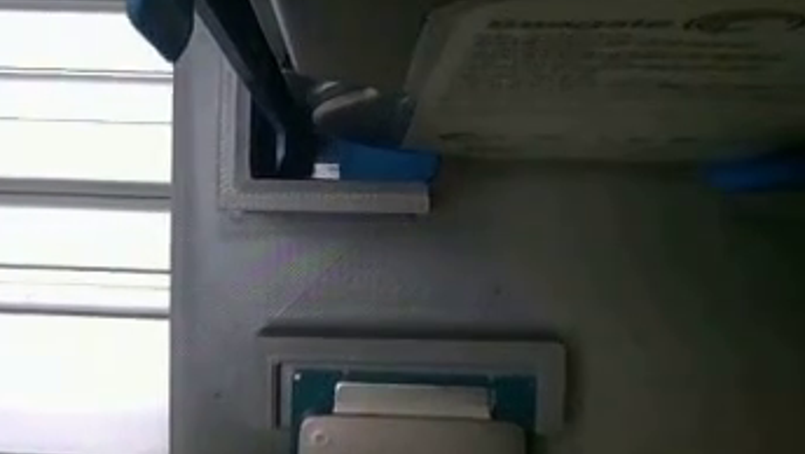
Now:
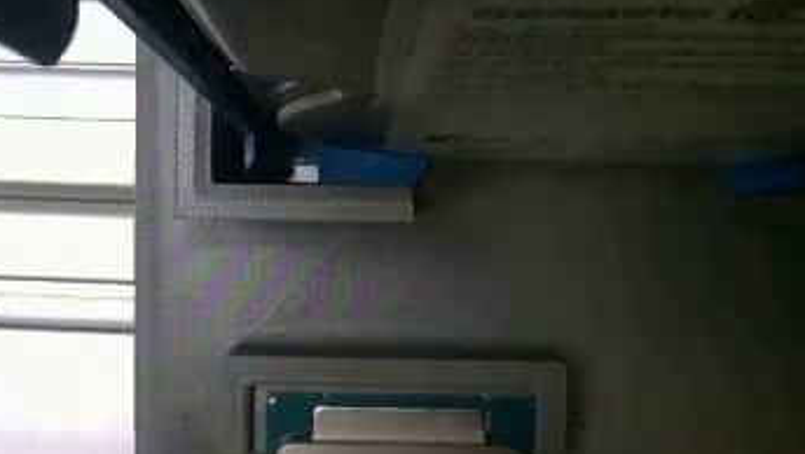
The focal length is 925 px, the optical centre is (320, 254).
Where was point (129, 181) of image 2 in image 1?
[165, 178]
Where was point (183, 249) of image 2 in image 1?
[217, 239]
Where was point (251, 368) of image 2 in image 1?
[278, 348]
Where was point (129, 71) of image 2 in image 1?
[166, 78]
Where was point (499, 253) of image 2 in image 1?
[505, 244]
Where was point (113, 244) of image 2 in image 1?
[151, 236]
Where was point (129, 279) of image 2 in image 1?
[166, 269]
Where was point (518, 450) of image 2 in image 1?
[520, 425]
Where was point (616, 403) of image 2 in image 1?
[612, 381]
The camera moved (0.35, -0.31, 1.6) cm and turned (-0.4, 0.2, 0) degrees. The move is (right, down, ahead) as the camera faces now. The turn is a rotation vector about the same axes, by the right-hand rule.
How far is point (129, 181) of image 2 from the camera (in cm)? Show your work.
Same point in image 1: (165, 178)
Lens distortion: small
Corrected for the turn = (165, 178) rotated by (0.4, -0.2, 0) degrees = (162, 171)
Disparity in x = 162 - 129 = 33 px
Pixels from centre = 162 - 320 = -158 px
Depth = (focal length * move right - pixels from centre * move ahead) / disparity = (925 * 0.35 - (-158) * 1.6) / 33 = (323.75 - (-252.8)) / 33 = 576.55 / 33 = 17.5 cm
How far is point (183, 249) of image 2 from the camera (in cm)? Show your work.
Same point in image 1: (217, 239)
Lens distortion: small
Corrected for the turn = (217, 239) rotated by (0.4, -0.2, 0) degrees = (214, 233)
Disparity in x = 214 - 183 = 31 px
Pixels from centre = 214 - 320 = -106 px
Depth = (focal length * move right - pixels from centre * move ahead) / disparity = (925 * 0.35 - (-106) * 1.6) / 31 = (323.75 - (-169.6)) / 31 = 493.35 / 31 = 15.9 cm
